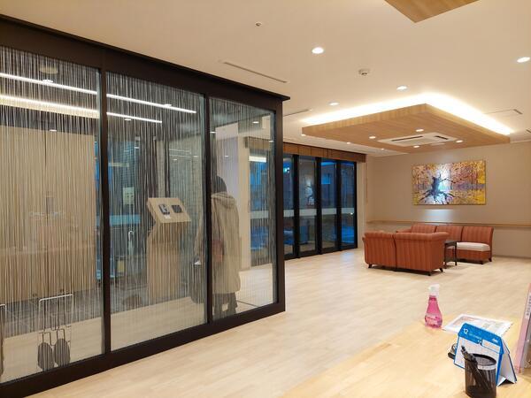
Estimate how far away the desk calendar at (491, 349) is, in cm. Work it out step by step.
Opposite edges: (455, 349), (516, 378)
Real span ~ 23.3 cm
Span in pixels = sqrt((516 - 455)**2 + (378 - 349)**2) = 68 px
Focal length ~ 370 px
Depth = focal length * real span / span in pixels = 370 * 23.3 / 68 = 126.8 cm
